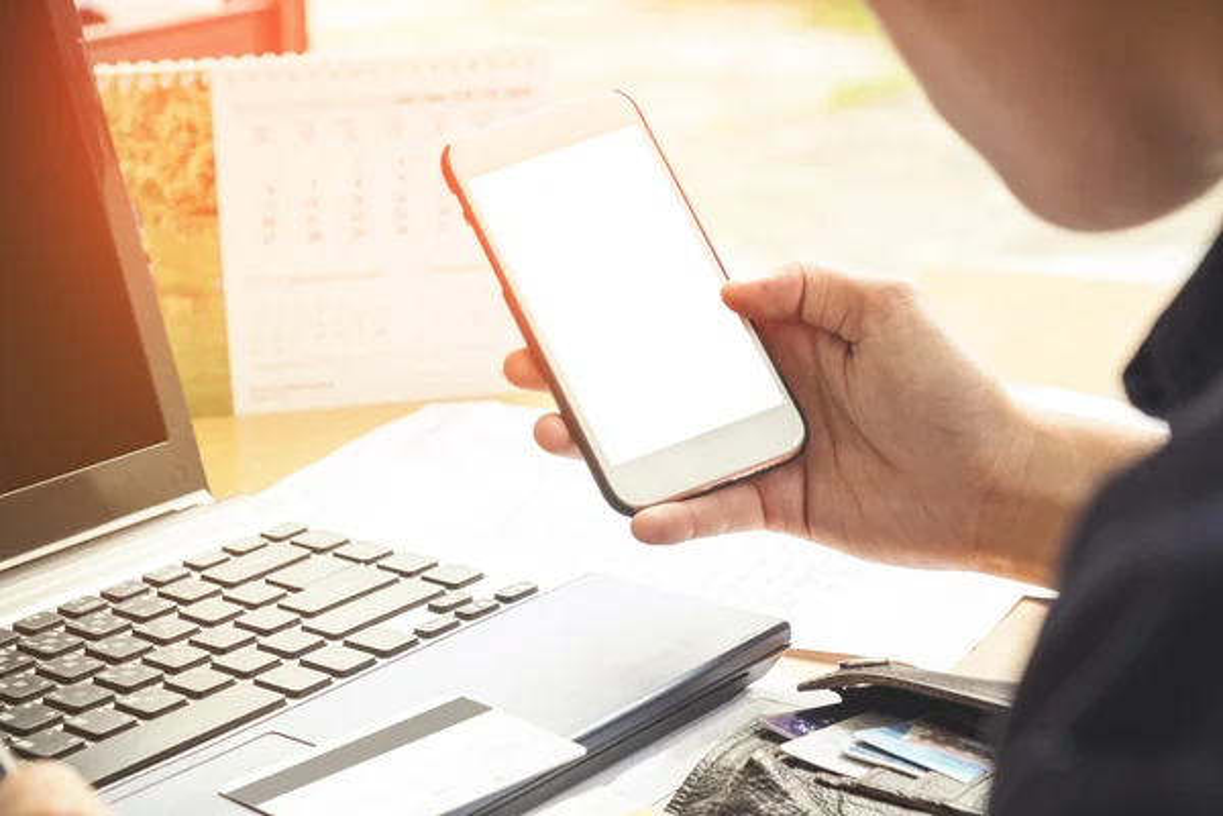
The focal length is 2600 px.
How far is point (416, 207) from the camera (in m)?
1.17
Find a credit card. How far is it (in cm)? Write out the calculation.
Position in the image: (932, 747)
Edge pixels: (859, 731), (993, 766)
Size in the image = √((993 − 859)² + (766 − 731)²) = 138 px
Physical size ≈ 4.3 cm
Distance = focal length × physical size ÷ size in the image = 2600 × 4.3 ÷ 138 = 81.0 cm
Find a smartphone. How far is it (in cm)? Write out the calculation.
Position in the image: (622, 300)
Edge pixels: (520, 117), (724, 484)
Size in the image = √((724 − 520)² + (484 − 117)²) = 420 px
Physical size ≈ 15.4 cm
Distance = focal length × physical size ÷ size in the image = 2600 × 15.4 ÷ 420 = 95.3 cm
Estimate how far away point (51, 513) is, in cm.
94.0
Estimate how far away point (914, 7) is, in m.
0.74
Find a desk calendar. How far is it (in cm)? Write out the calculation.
Position in the image: (318, 221)
Edge pixels: (111, 66), (502, 380)
Size in the image = √((502 − 111)² + (380 − 66)²) = 501 px
Physical size ≈ 22.4 cm
Distance = focal length × physical size ÷ size in the image = 2600 × 22.4 ÷ 501 = 116.2 cm
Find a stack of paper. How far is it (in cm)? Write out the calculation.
Position in the image: (577, 531)
Edge pixels: (272, 488), (987, 629)
Size in the image = √((987 − 272)² + (629 − 488)²) = 729 px
Physical size ≈ 28.4 cm
Distance = focal length × physical size ÷ size in the image = 2600 × 28.4 ÷ 729 = 101.3 cm
